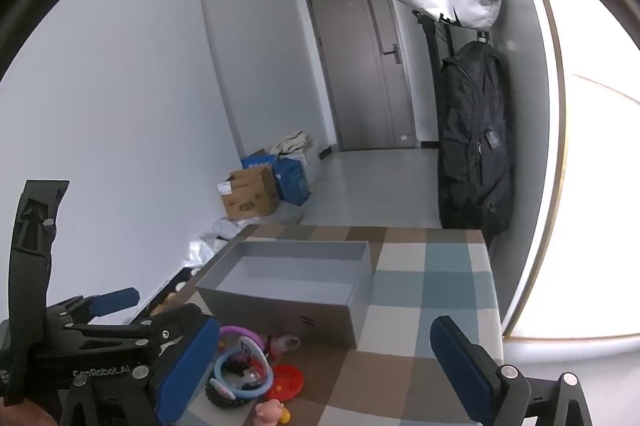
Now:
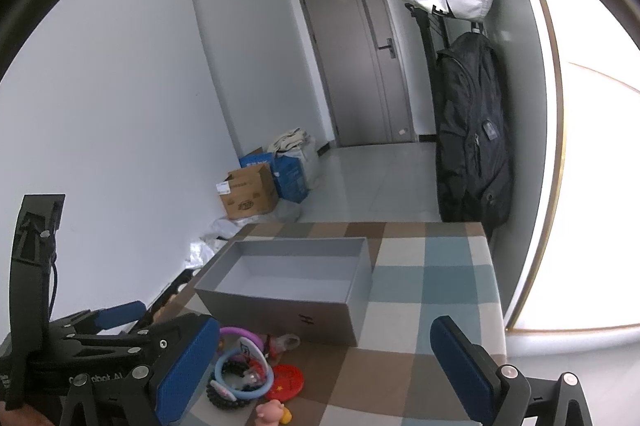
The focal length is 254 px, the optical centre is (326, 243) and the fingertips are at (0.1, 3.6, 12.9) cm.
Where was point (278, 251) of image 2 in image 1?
[280, 252]
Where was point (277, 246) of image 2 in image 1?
[279, 247]
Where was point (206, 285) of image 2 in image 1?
[207, 283]
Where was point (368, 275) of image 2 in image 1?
[368, 278]
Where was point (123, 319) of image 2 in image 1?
[116, 306]
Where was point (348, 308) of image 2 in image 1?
[349, 310]
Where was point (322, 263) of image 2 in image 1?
[322, 263]
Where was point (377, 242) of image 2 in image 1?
[377, 246]
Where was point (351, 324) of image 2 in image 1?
[352, 326]
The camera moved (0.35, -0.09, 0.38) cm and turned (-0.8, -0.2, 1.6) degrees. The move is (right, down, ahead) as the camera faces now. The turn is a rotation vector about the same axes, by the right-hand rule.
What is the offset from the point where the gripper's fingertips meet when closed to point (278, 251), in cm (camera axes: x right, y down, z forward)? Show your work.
In image 1: (280, 252)
Lens distortion: small
Without the rotation = (280, 252) rotated by (0.8, 0.2, -1.6) degrees = (281, 250)
Disparity in x = 281 − 278 = 3 px, too small to triangulate
Estimated depth ≈ 31.6 cm
Right of the camera = (x − centre x) × depth ÷ focal length = (278 − 326) × 31.6 ÷ 254 = -6.0 cm
Down from the camera = (y − centre y) × depth ÷ focal length = (251 − 243) × 31.6 ÷ 254 = 1.0 cm
Offset = (right, down, depth) − fingertips = (-6.0, 1.0, 31.6) − (0.1, 3.6, 12.9) = (-6.1, -2.6, 18.7) cm
Would the fingertips close on that exact spot? no
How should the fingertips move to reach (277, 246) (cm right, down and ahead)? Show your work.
In image 1: (279, 247)
Lens distortion: small
Without the rotation = (279, 247) rotated by (0.8, 0.2, -1.6) degrees = (280, 245)
Disparity in x = 280 − 277 = 3 px, too small to triangulate
Estimated depth ≈ 31.1 cm
Right of the camera = (x − centre x) × depth ÷ focal length = (277 − 326) × 31.1 ÷ 254 = -6.0 cm
Down from the camera = (y − centre y) × depth ÷ focal length = (246 − 243) × 31.1 ÷ 254 = 0.4 cm
Offset = (right, down, depth) − fingertips = (-6.0, 0.4, 31.1) − (0.1, 3.6, 12.9) = (-6.1, -3.2, 18.2) cm
Would the fingertips close on that exact spot? no
